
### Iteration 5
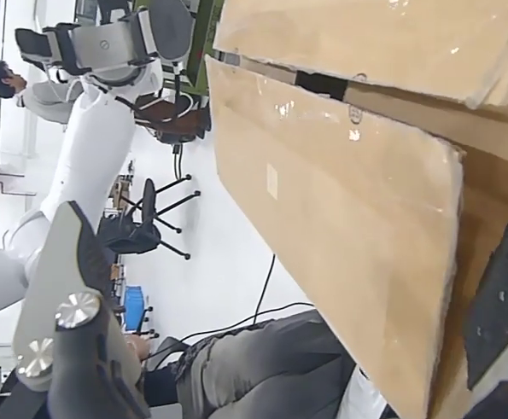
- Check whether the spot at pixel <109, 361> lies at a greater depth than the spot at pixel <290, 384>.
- no
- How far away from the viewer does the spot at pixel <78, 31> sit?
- 39.3 centimeters
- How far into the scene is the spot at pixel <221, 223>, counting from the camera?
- 294.0 centimeters

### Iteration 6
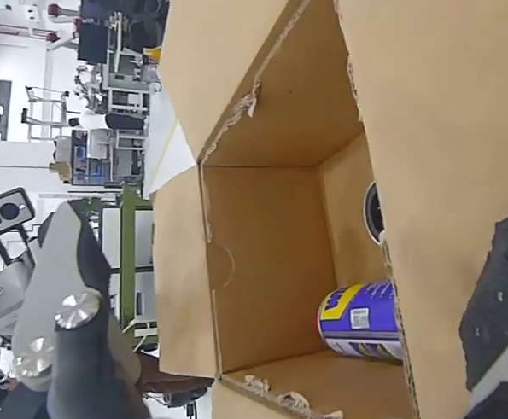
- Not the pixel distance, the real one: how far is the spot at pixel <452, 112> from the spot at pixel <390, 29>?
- 4.7 centimeters
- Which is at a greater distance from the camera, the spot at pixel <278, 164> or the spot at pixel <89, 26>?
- the spot at pixel <89, 26>
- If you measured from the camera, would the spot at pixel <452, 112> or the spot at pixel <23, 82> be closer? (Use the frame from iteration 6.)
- the spot at pixel <452, 112>

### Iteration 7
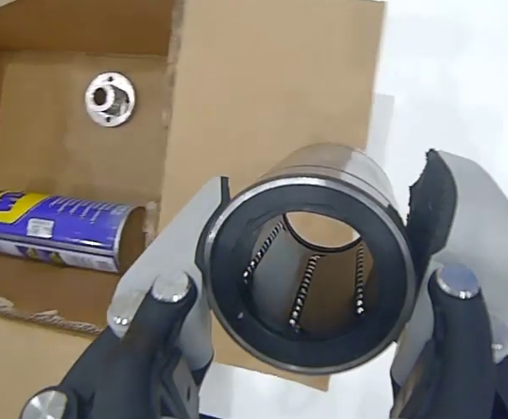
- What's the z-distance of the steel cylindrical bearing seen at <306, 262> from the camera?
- 14.4 centimeters
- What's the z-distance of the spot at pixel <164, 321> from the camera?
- 8.9 centimeters
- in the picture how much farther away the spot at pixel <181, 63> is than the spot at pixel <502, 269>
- 16.3 centimeters

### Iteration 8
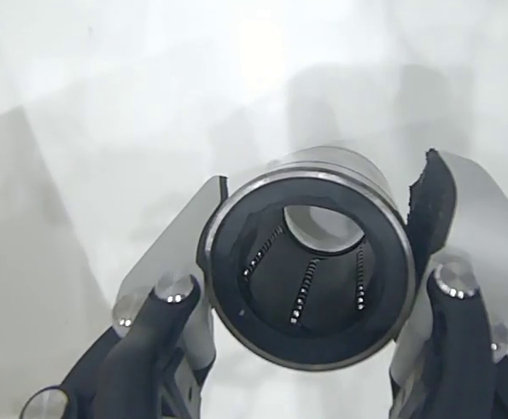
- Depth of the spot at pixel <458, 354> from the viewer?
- 7.2 centimeters
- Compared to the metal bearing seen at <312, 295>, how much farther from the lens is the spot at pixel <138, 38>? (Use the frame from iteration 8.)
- 4.6 centimeters

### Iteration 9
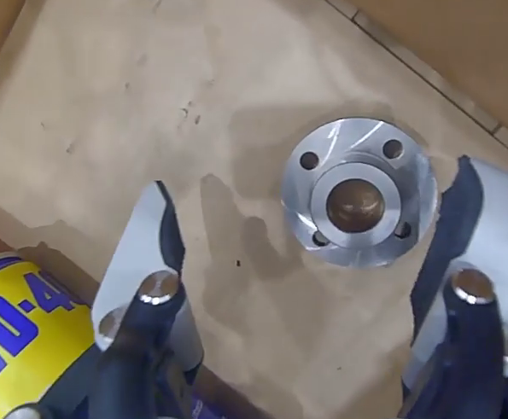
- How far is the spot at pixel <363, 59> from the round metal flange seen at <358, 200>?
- 4.8 centimeters
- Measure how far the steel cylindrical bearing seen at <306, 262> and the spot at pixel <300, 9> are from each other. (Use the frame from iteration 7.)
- 15.6 centimeters
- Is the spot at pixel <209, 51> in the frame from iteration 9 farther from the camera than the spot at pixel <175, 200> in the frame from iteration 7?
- no
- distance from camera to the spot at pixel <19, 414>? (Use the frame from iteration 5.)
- 8.2 centimeters
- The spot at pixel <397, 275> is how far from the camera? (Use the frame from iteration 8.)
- 9.5 centimeters
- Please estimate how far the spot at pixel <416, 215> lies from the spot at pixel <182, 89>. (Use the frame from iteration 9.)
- 9.6 centimeters
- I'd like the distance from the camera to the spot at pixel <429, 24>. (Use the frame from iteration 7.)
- 35.4 centimeters
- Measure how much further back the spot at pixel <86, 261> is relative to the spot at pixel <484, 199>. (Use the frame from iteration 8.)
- 11.5 centimeters
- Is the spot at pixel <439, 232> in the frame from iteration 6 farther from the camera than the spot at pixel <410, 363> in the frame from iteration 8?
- yes
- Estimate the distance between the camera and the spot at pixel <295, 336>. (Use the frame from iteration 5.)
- 95.6 centimeters
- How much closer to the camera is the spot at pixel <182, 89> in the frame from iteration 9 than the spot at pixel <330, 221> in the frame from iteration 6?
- 36.3 centimeters
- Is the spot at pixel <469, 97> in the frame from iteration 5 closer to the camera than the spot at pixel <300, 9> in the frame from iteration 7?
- yes
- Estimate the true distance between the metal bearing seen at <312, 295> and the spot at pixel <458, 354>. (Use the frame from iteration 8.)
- 5.4 centimeters
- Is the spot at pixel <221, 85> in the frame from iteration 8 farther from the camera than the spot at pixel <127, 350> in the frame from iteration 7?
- yes
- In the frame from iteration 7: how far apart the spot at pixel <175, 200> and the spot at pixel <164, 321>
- 17.3 centimeters
